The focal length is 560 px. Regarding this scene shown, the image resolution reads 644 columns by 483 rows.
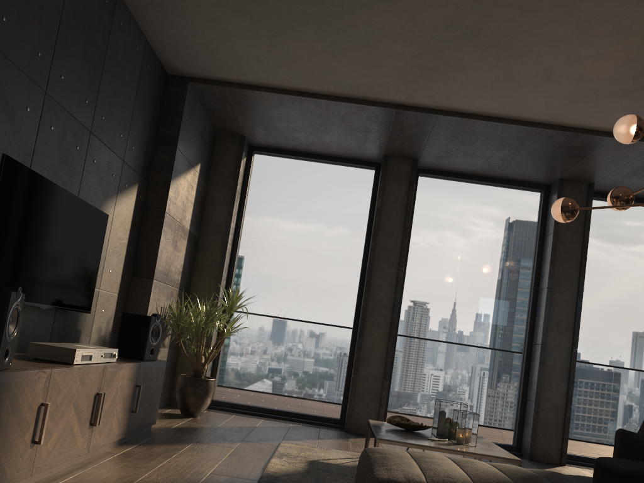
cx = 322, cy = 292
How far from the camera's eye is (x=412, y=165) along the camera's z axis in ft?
19.9

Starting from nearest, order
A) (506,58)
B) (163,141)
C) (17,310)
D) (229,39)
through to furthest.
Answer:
(17,310) < (506,58) < (229,39) < (163,141)

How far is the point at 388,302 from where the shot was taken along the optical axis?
5941 mm

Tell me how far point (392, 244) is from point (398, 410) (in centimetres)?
182

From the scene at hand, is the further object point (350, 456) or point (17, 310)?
point (350, 456)

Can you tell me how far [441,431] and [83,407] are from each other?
239 centimetres

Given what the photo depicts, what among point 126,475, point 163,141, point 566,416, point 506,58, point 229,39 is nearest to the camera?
point 126,475

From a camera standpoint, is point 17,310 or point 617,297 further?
point 617,297

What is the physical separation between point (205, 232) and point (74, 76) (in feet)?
8.95

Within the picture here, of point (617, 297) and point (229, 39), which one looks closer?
point (229, 39)

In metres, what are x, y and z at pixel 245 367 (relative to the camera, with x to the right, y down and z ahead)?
(-0.85, 0.84, 6.17)

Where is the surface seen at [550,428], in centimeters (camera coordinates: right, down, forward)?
(237, 141, 577)

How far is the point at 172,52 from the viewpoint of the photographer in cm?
459

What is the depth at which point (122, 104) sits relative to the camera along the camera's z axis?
13.6ft

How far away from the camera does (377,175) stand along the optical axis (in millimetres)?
6315

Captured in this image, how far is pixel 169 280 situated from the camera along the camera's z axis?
17.2 feet

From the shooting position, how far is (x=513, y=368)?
20.0 ft

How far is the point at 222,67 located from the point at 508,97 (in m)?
2.40

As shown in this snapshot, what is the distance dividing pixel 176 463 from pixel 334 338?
2.98m

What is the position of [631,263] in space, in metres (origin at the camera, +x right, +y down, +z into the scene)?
(3.45, -0.33, 6.19)

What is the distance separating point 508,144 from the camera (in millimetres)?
5310

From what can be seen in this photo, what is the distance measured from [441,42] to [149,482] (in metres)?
3.39

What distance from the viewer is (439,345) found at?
20.2ft
